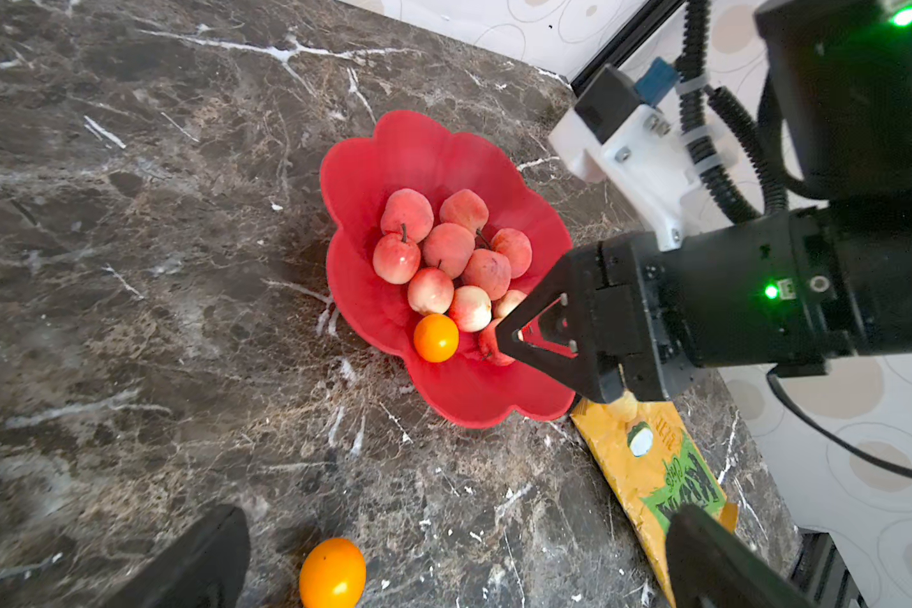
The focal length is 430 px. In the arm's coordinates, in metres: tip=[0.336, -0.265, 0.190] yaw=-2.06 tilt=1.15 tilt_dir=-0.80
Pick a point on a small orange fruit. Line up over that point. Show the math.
Small orange fruit: at (331, 575)
Going straight down, the gripper lands at: (260, 564)
Gap right in the picture ≈ 0.029 m
Gap up in the picture ≈ -0.005 m
Picture right, in the arm's axes = (cos(yaw), sin(yaw)) = (cos(-2.06), sin(-2.06)) = (-0.470, -0.883)
Picture up, in the arm's axes = (-sin(yaw), cos(yaw)) = (0.883, -0.470)
Move = gap right · picture right + gap up · picture up = 0.029 · (-0.470, -0.883) + (-0.005) · (0.883, -0.470) = (-0.018, -0.023) m
Goal = tip + move = (0.336, -0.265) + (-0.018, -0.023) = (0.318, -0.288) m
Distance to move = √((-0.018)² + (-0.023)²) = 0.029 m
Lined up before the move (within 0.02 m)? 0.029 ≥ 0.02, so no
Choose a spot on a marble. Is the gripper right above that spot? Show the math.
Marble: at (110, 367)
Going straight down, the gripper lands at: (260, 564)
Gap right in the picture ≈ -0.092 m
Gap up in the picture ≈ 0.078 m
Picture right, in the arm's axes = (cos(yaw), sin(yaw)) = (cos(-2.06), sin(-2.06)) = (-0.470, -0.883)
Picture up, in the arm's axes = (-sin(yaw), cos(yaw)) = (0.883, -0.470)
Move = gap right · picture right + gap up · picture up = -0.092 · (-0.470, -0.883) + 0.078 · (0.883, -0.470) = (0.112, 0.045) m
Goal = tip + move = (0.336, -0.265) + (0.112, 0.045) = (0.448, -0.220) m
Distance to move = √(0.112² + 0.045²) = 0.121 m
Lined up (within 0.02 m)? 0.121 ≥ 0.02, so no
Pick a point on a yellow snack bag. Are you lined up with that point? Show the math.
Yellow snack bag: at (642, 447)
Going straight down, the gripper lands at: (260, 564)
Gap right in the picture ≈ 0.311 m
Gap up in the picture ≈ 0.091 m
Picture right, in the arm's axes = (cos(yaw), sin(yaw)) = (cos(-2.06), sin(-2.06)) = (-0.470, -0.883)
Picture up, in the arm's axes = (-sin(yaw), cos(yaw)) = (0.883, -0.470)
Move = gap right · picture right + gap up · picture up = 0.311 · (-0.470, -0.883) + 0.091 · (0.883, -0.470) = (-0.066, -0.317) m
Goal = tip + move = (0.336, -0.265) + (-0.066, -0.317) = (0.270, -0.582) m
Distance to move = √((-0.066)² + (-0.317)²) = 0.324 m
Lined up (within 0.02 m)? 0.324 ≥ 0.02, so no
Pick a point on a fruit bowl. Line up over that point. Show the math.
Fruit bowl: at (429, 159)
Going straight down, the gripper lands at: (260, 564)
Gap right in the picture ≈ 0.067 m
Gap up in the picture ≈ 0.287 m
Picture right, in the arm's axes = (cos(yaw), sin(yaw)) = (cos(-2.06), sin(-2.06)) = (-0.470, -0.883)
Picture up, in the arm's axes = (-sin(yaw), cos(yaw)) = (0.883, -0.470)
Move = gap right · picture right + gap up · picture up = 0.067 · (-0.470, -0.883) + 0.287 · (0.883, -0.470) = (0.222, -0.194) m
Goal = tip + move = (0.336, -0.265) + (0.222, -0.194) = (0.558, -0.459) m
Distance to move = √(0.222² + (-0.194)²) = 0.295 m
Lined up before the move (within 0.02 m)? 0.295 ≥ 0.02, so no
